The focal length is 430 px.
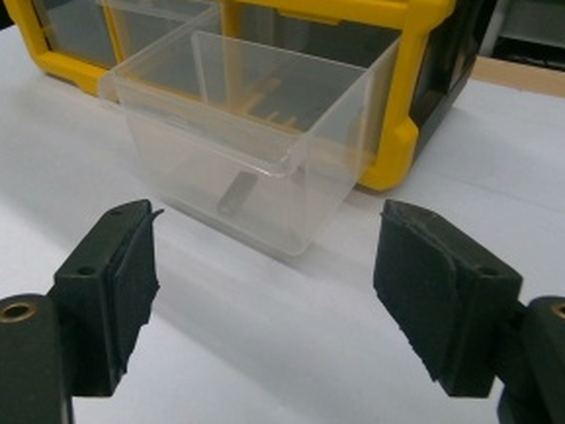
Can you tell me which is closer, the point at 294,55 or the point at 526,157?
the point at 294,55

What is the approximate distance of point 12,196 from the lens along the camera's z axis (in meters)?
0.290

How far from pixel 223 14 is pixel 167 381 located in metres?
0.222

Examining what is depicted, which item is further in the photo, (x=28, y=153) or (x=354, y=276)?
(x=28, y=153)

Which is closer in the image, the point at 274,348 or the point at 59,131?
the point at 274,348

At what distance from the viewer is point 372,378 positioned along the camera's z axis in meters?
0.205

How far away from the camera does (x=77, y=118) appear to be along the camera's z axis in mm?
366

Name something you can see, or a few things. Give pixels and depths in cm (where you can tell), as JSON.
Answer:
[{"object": "organizer", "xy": [403, 45], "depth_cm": 22.1}, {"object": "clear drawer", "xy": [249, 133]}]

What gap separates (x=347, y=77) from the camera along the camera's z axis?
8.63 inches

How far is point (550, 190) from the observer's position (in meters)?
0.304

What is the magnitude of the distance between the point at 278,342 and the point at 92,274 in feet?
0.525

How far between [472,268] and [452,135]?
0.969 ft

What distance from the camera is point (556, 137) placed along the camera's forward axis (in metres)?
0.348

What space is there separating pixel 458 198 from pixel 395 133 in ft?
0.248

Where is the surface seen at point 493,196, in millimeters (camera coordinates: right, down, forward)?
(138, -10, 299)

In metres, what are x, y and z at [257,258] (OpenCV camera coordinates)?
(-0.016, 0.028, 0.255)

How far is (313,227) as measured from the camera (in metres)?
0.224

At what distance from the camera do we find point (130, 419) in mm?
184
